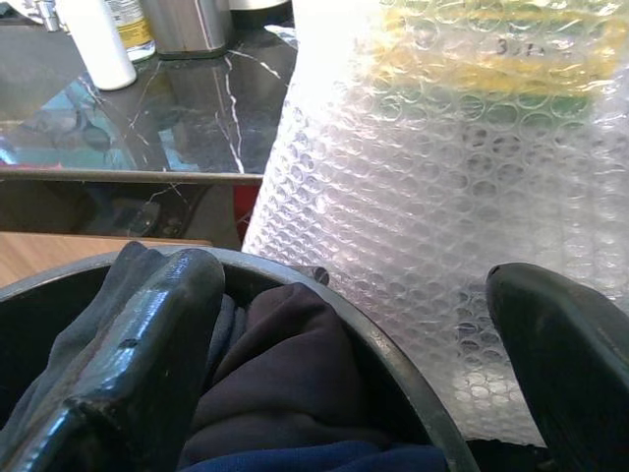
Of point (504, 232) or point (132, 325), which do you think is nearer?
point (132, 325)

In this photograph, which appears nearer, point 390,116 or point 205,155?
point 390,116

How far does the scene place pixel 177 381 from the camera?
69 millimetres

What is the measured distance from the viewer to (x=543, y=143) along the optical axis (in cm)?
12.9

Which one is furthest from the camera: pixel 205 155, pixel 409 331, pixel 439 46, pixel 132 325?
pixel 205 155

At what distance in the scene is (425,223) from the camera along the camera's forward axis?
0.157 meters

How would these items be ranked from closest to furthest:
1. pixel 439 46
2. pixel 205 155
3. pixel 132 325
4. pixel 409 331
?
pixel 132 325 → pixel 439 46 → pixel 409 331 → pixel 205 155

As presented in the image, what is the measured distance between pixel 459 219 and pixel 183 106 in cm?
46.5

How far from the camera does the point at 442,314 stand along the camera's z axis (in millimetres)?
180

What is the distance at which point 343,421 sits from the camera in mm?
146

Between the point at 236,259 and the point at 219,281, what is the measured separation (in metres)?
0.121

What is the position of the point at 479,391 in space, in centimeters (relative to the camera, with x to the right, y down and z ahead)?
(7.9, 7.7, 19.7)

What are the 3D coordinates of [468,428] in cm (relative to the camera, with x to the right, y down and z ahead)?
(7.8, 10.0, 20.7)

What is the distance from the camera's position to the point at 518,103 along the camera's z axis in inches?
4.87

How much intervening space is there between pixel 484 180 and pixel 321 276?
9.8cm

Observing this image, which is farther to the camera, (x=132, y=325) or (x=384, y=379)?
(x=384, y=379)

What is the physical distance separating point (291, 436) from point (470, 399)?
107 mm

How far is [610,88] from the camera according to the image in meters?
0.116

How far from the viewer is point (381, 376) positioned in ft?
0.536

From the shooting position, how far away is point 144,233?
505mm

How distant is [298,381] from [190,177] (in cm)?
32.4

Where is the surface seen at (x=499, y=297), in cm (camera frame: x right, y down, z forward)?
(4.2, 1.5, 9.4)
